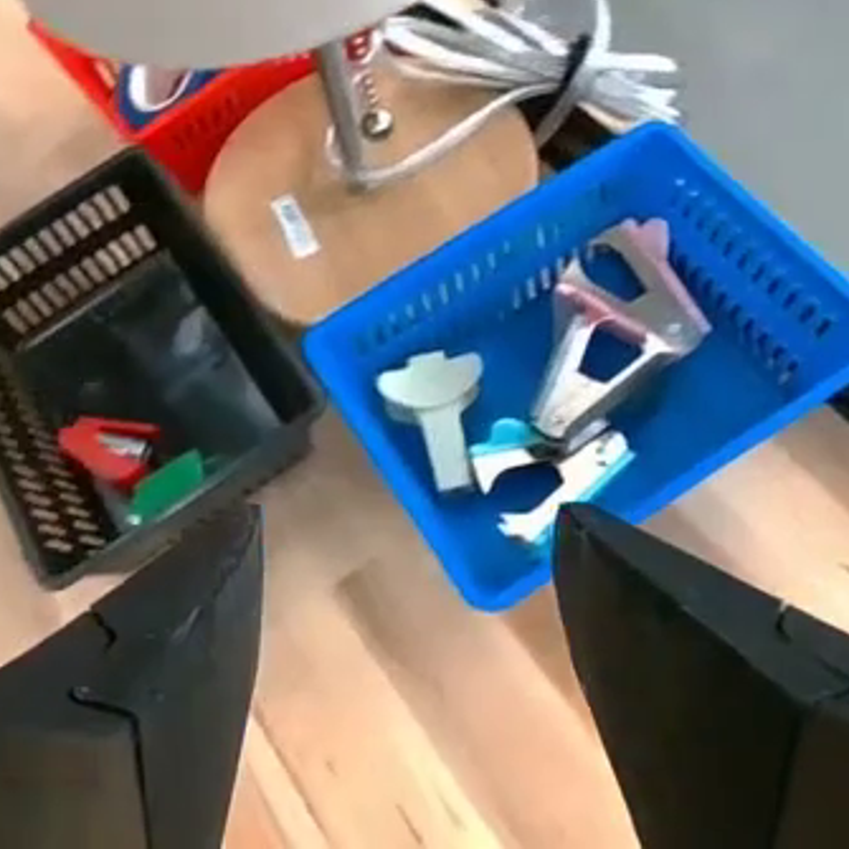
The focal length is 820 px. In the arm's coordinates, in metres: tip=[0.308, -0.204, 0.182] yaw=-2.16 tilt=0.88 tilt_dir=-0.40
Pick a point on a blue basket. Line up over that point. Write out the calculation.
Blue basket: pixel (802, 333)
Spot straight below the gripper: (501, 718)
Error right in the picture ≈ 0.111 m
Error up in the picture ≈ 0.113 m
Picture right, in the arm's axes = (cos(yaw), sin(yaw)) = (cos(-2.16), sin(-2.16)) = (-0.556, -0.831)
Picture up, in the arm's axes = (-sin(yaw), cos(yaw)) = (0.831, -0.556)
Move = error right × picture right + error up × picture up = 0.111 × (-0.556, -0.831) + 0.113 × (0.831, -0.556) = (0.032, -0.155) m
Goal = tip + move = (0.308, -0.204) + (0.032, -0.155) = (0.340, -0.359) m
Length of the move = √(0.032² + (-0.155)²) = 0.158 m
Lined up before moving (within 0.02 m)? 0.158 ≥ 0.02, so no
